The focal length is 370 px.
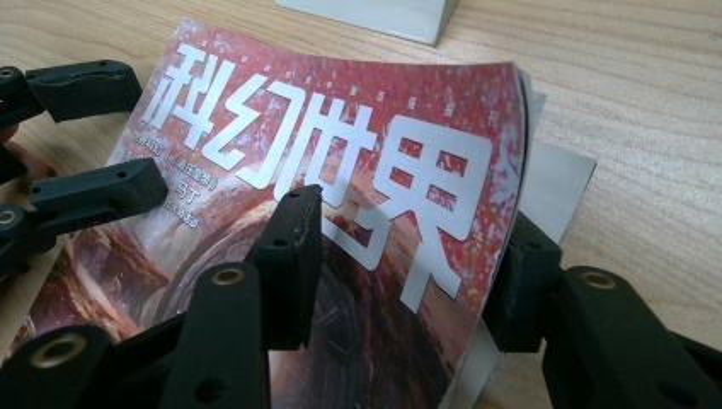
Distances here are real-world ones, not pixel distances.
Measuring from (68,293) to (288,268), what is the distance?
161 mm

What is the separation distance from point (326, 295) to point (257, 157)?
0.070 meters

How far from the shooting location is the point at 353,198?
0.337ft

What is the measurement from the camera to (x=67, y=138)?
0.200m

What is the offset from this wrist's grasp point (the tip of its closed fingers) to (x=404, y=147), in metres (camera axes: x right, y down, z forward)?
(0.002, -0.021, -0.017)

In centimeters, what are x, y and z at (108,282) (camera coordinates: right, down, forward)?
(-11.3, 3.5, 16.5)

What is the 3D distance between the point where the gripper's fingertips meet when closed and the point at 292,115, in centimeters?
6.1

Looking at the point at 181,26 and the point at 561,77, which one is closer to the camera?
the point at 561,77

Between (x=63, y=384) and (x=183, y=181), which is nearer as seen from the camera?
(x=63, y=384)

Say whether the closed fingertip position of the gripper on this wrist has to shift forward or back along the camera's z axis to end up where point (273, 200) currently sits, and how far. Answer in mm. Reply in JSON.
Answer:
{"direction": "forward", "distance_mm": 18}

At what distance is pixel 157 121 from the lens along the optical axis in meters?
0.173

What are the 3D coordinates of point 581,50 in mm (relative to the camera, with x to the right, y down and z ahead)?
(71, -49, 117)

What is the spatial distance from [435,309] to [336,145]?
0.189ft

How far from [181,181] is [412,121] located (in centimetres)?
11.1

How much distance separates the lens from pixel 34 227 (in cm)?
13.0

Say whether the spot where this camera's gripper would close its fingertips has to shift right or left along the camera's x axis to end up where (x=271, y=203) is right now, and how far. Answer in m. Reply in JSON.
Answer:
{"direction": "left", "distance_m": 0.040}

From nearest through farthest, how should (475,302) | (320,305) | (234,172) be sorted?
(475,302), (320,305), (234,172)

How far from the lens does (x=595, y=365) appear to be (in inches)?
2.12

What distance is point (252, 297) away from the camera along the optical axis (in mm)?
64

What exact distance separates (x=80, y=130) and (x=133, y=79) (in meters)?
0.053

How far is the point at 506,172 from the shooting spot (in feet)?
0.250

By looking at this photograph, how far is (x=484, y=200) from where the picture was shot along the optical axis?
7.9 centimetres

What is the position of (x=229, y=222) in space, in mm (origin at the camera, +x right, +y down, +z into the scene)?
(-51, 7, 145)

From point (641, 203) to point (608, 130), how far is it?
0.93 inches

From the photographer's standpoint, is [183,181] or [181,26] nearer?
[183,181]

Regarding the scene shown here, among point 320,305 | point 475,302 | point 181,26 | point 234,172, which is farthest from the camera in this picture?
point 181,26

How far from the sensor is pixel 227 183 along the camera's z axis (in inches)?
5.87
